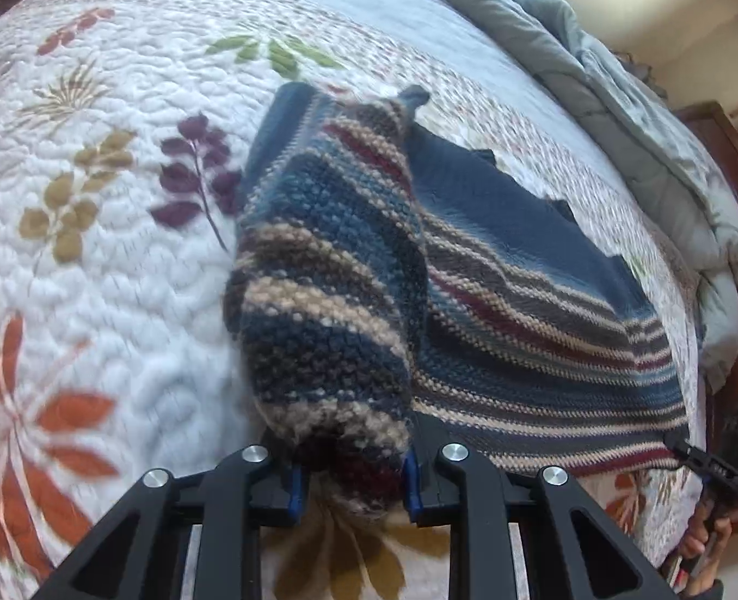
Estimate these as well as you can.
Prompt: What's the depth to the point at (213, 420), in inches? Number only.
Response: 5.4

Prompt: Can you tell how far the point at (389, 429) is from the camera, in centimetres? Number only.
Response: 7.9

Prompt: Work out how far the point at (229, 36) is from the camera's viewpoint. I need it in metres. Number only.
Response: 0.227

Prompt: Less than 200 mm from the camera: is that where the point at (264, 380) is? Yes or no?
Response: Yes

